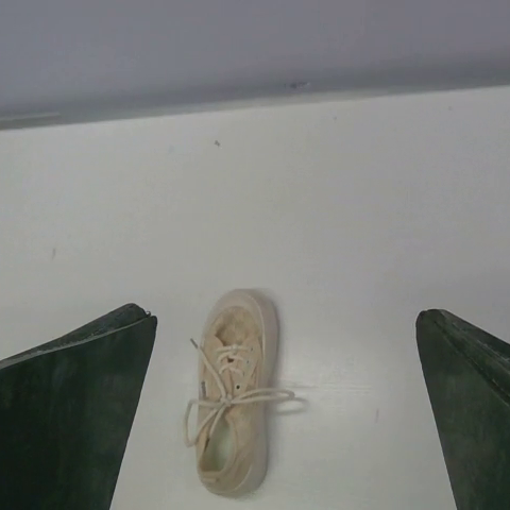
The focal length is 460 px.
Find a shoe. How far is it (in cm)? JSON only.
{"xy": [236, 350], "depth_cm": 56.0}
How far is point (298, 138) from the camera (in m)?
0.725
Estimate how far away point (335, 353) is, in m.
0.587
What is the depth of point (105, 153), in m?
0.809
